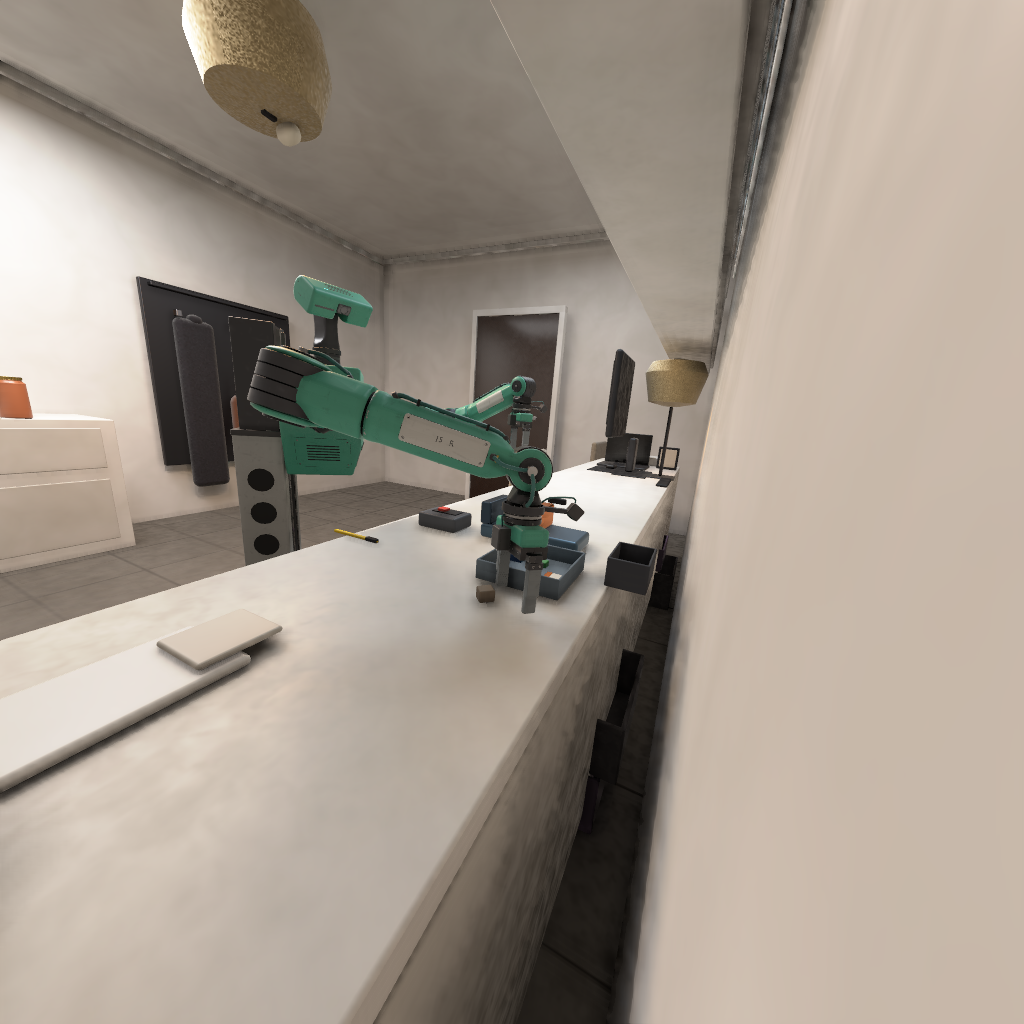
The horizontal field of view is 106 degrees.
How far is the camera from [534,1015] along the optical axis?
71.5 centimetres

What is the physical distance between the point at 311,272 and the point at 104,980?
16.729ft

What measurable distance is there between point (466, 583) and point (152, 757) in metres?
0.456

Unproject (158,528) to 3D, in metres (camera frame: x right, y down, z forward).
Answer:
(-2.776, 0.130, 3.030)

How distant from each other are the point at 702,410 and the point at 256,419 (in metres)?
3.662

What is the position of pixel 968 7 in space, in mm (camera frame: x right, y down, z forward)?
(73, -80, 61)

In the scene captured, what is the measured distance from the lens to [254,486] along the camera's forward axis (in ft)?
3.567

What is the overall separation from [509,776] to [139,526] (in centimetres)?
396.2

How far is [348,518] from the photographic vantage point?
11.987ft

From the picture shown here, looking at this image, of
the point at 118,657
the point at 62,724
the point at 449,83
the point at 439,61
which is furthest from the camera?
the point at 449,83

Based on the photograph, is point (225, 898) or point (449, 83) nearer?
point (225, 898)

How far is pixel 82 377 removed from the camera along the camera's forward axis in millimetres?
2711

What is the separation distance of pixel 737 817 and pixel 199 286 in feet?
14.919

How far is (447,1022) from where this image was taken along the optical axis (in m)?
0.343

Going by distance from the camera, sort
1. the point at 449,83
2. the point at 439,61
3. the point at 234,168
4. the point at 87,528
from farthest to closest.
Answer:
1. the point at 234,168
2. the point at 87,528
3. the point at 449,83
4. the point at 439,61

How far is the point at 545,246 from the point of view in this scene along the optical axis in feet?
12.890

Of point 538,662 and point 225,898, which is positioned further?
point 538,662

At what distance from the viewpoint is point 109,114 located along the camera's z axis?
2564 millimetres

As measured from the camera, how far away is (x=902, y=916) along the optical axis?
0.039 meters

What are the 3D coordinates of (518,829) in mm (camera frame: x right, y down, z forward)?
(8, 372, 452)

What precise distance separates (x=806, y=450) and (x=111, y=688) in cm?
60.3

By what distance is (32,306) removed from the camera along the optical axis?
2.462 meters

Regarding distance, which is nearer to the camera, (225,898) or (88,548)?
(225,898)
